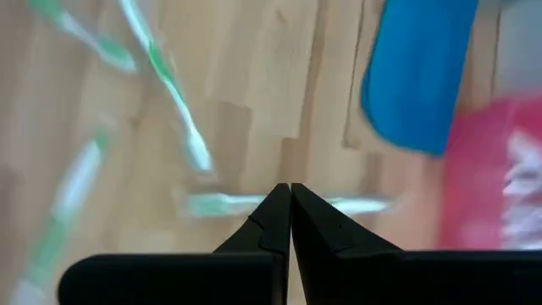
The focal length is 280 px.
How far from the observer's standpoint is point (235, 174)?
235 mm

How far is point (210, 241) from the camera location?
0.750 feet

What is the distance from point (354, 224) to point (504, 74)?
0.319 metres

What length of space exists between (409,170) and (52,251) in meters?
0.311

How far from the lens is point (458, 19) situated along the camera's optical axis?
0.927 feet

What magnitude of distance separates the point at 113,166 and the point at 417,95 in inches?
11.11

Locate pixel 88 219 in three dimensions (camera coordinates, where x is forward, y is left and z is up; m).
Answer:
(0.212, 0.140, -0.054)

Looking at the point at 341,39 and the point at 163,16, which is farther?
the point at 341,39

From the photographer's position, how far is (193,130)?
22.0cm

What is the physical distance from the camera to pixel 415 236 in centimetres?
26.7

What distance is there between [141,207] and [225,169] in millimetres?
73

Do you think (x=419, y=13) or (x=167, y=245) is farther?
(x=419, y=13)

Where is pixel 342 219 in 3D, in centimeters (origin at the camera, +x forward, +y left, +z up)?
(7.5, -2.0, -1.9)

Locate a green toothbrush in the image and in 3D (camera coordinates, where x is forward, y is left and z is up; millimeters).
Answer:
(242, 202), at (231, 22, -43)

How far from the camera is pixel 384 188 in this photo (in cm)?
26.2

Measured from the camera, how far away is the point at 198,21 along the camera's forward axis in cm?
23.4

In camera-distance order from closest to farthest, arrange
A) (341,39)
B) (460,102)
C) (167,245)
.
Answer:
1. (167,245)
2. (341,39)
3. (460,102)

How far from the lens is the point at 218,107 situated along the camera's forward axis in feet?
0.768
